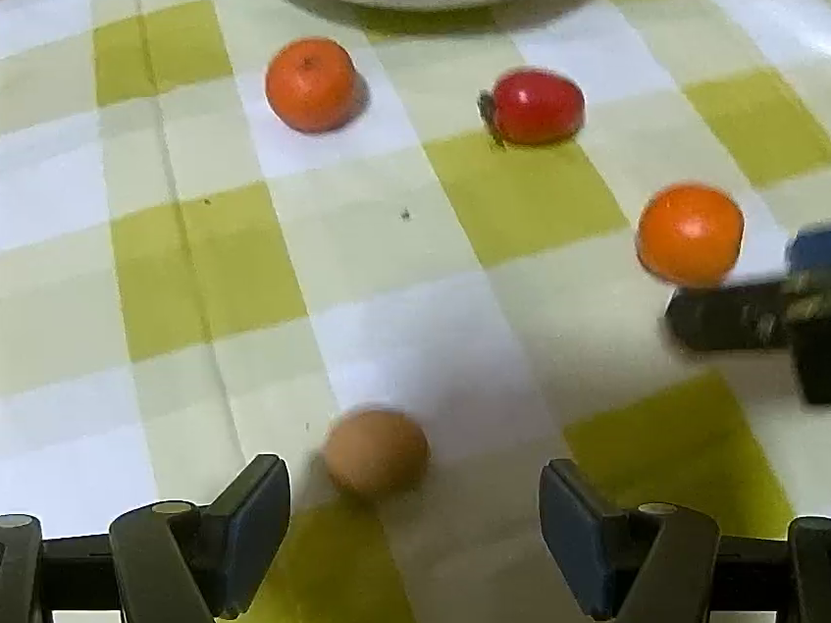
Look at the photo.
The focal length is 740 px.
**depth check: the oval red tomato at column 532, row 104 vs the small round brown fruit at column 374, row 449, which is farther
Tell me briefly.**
That's the oval red tomato.

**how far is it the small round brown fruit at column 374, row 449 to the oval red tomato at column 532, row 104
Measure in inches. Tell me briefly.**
Looks like 5.2 inches.

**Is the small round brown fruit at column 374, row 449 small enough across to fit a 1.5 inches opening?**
yep

